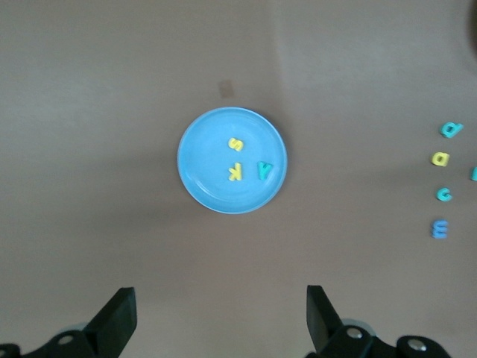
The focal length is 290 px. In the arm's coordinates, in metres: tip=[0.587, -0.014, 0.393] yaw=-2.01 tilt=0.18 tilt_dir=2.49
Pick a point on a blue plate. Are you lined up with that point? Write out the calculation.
Blue plate: pixel (232, 153)
Going straight down, the gripper lands at: (243, 160)
Gap right in the image ≈ -0.020 m
Gap up in the image ≈ 0.014 m
Image right, in the arm's axes = (cos(yaw), sin(yaw)) = (cos(-2.01), sin(-2.01)) = (-0.425, -0.905)
Image up, in the arm's axes = (-sin(yaw), cos(yaw)) = (0.905, -0.425)
Move = gap right * image right + gap up * image up = -0.020 * (-0.425, -0.905) + 0.014 * (0.905, -0.425) = (0.021, 0.012) m
New position = tip + move = (0.587, -0.014) + (0.021, 0.012) = (0.608, -0.002) m
Distance to move = sqrt(0.021^2 + 0.012^2) = 0.024 m
Lined up (within 0.02 m)? 0.024 >= 0.02, so no
